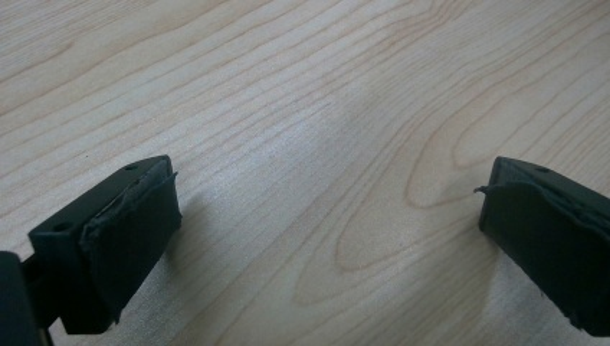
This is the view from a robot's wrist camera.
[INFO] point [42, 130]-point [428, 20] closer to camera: point [42, 130]
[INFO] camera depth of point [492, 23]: 13.2 centimeters
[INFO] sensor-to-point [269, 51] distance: 12.5 centimeters
